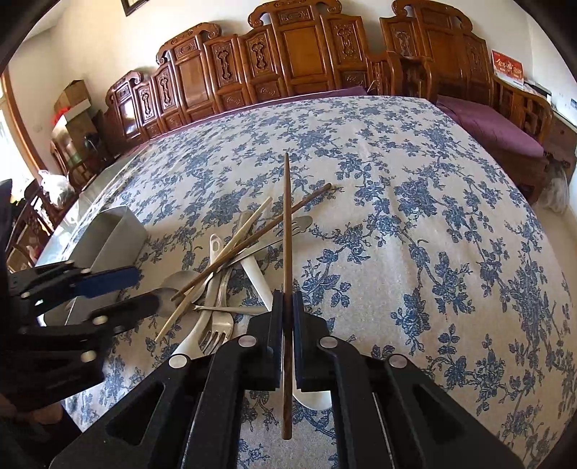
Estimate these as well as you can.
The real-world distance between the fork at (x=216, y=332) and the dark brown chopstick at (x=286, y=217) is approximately 4.2 inches.
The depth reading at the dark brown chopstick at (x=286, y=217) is 6.0 inches.
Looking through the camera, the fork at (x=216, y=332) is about 6.4 inches away.
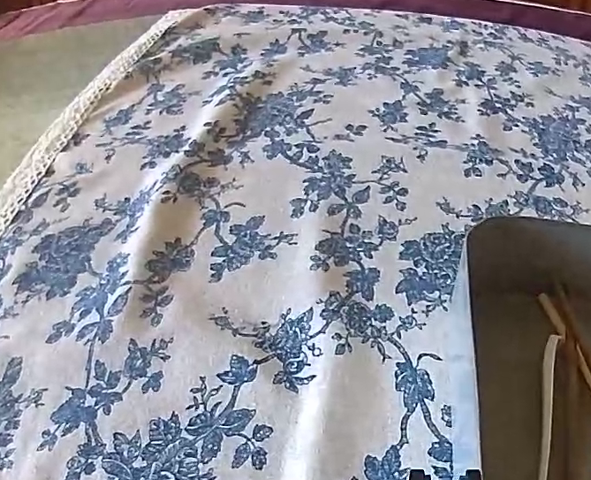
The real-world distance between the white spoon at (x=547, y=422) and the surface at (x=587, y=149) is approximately 10.9 inches.
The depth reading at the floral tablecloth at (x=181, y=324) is 10.5 inches.
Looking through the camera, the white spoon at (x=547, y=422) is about 7.9 inches away.
